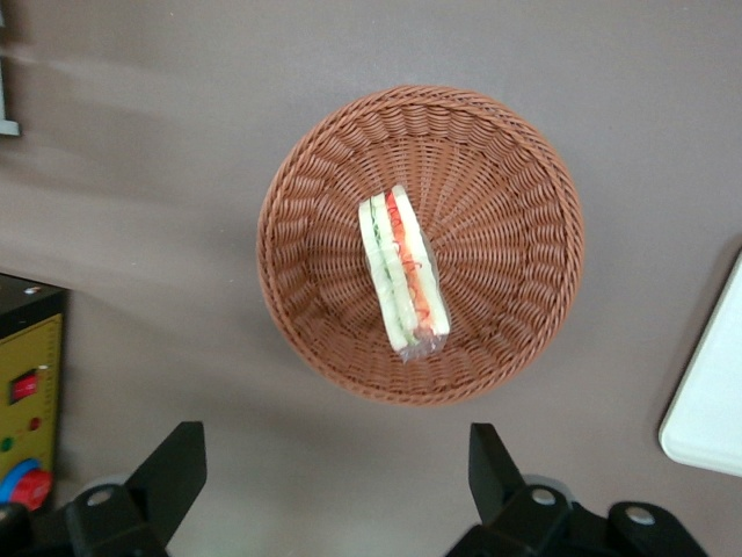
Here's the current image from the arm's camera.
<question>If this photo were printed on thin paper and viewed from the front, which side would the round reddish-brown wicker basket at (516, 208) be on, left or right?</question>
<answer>right</answer>
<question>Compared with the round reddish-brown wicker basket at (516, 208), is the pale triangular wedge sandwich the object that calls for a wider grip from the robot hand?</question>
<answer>no</answer>
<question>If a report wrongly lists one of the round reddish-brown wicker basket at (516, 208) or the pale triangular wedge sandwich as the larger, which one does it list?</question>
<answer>the pale triangular wedge sandwich</answer>
